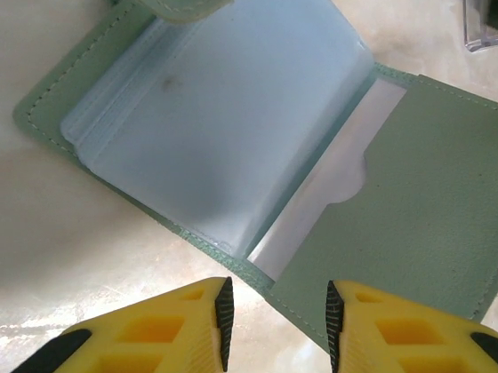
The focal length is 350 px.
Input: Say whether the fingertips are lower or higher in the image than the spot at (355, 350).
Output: Higher
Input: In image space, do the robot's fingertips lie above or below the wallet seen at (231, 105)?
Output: Below
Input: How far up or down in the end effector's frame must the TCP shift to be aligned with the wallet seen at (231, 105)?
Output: Up: 41 mm
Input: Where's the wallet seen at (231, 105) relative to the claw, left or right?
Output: Left
